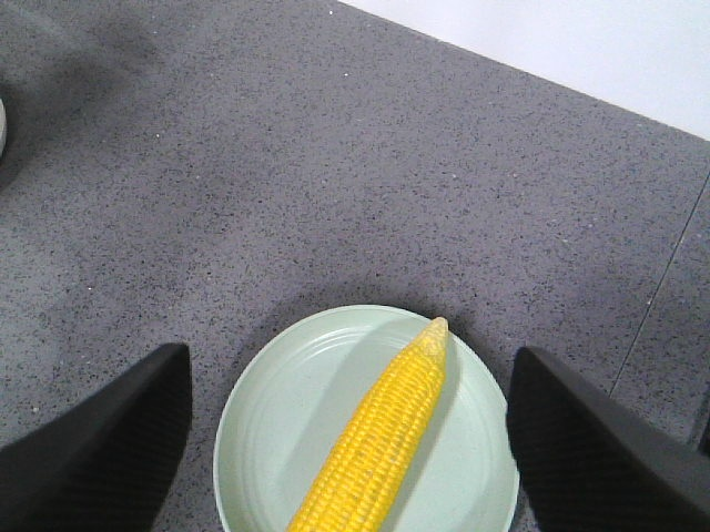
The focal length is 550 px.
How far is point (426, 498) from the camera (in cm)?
35.7
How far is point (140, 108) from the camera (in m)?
0.544
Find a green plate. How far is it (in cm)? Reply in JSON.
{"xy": [294, 398], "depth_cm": 39.1}
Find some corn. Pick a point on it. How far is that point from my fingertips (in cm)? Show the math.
Where the fingertips would meet: pixel (357, 386), depth ≈ 12.0 cm
Corn: pixel (351, 495), depth ≈ 31.9 cm
Forward = object depth - fingertip depth = 31.9 - 12.0 = 19.9 cm
Right of the fingertips ≈ -0.3 cm
Down from the fingertips ≈ 11.2 cm
Straight-line distance = √(forward² + right² + down²) = √(19.9² + (-0.3)² + 11.2²) = 22.8 cm
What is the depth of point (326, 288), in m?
0.437
